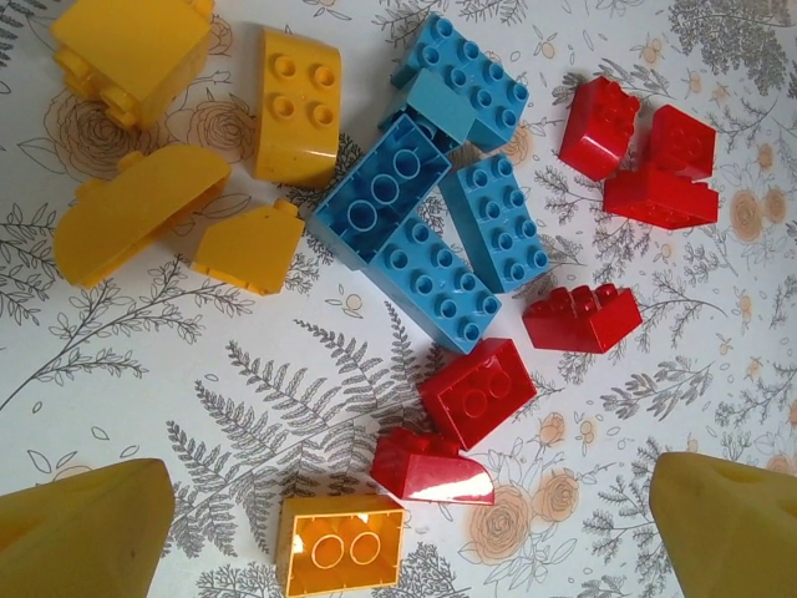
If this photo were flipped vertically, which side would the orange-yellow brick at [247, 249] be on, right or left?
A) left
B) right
A
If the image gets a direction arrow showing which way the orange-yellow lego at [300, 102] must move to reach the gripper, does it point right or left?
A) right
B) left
A
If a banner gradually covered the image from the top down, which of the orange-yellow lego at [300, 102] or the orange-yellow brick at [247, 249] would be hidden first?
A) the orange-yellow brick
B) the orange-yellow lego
B
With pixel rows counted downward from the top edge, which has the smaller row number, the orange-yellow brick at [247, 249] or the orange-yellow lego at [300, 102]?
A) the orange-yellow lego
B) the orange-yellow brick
A
